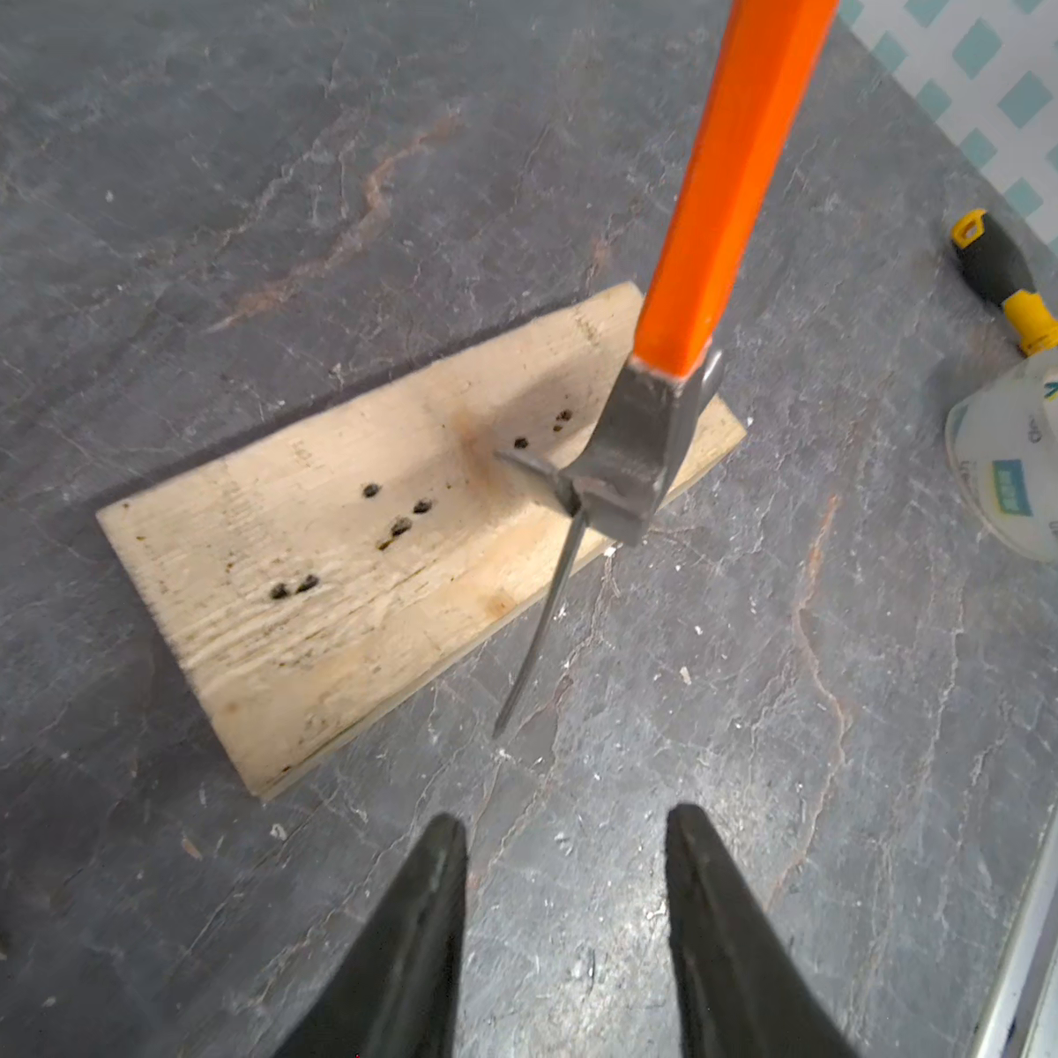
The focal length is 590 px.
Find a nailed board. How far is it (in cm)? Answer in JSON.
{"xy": [295, 666], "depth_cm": 15.1}
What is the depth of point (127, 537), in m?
0.150
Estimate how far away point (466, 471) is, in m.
0.189
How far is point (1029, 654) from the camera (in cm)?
30.5
